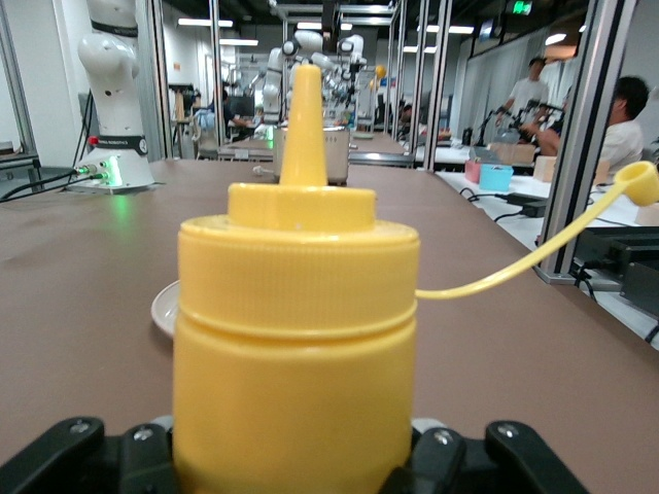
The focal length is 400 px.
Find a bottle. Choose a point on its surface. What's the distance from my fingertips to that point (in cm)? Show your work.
Where the fingertips would meet: at (305, 393), depth ≈ 16.4 cm
Bottle: at (296, 341), depth ≈ 8.1 cm
Ahead = object depth - fingertip depth = 8.1 - 16.4 = -8.3 cm
Right of the fingertips ≈ 0.3 cm
Down from the fingertips ≈ -4.1 cm
Straight-line distance = sqrt(ahead^2 + right^2 + down^2) = sqrt((-8.3)^2 + 0.3^2 + (-4.1)^2) = 9.3 cm
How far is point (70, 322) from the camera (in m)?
0.438
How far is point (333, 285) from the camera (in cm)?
8.2
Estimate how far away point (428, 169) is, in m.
1.753
